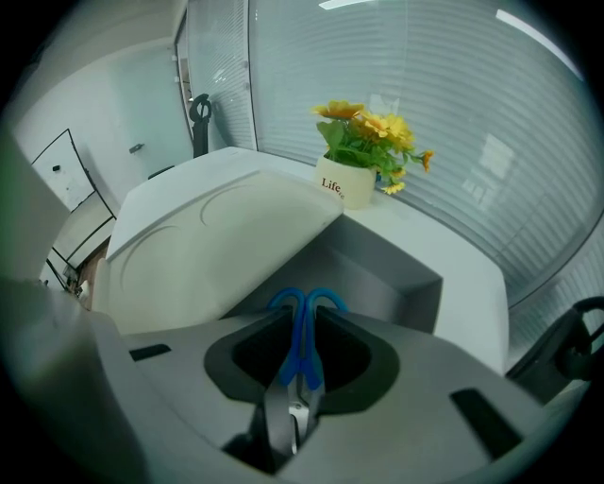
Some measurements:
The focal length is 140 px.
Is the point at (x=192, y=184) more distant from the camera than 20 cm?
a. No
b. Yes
b
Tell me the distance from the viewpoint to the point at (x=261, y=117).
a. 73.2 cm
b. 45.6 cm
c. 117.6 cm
b
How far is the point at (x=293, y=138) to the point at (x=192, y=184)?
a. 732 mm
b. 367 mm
b
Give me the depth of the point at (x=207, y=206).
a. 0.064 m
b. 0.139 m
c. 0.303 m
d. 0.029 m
b
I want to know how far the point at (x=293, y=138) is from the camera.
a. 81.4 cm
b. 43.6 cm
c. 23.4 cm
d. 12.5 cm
b
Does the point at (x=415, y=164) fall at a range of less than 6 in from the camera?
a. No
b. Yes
a
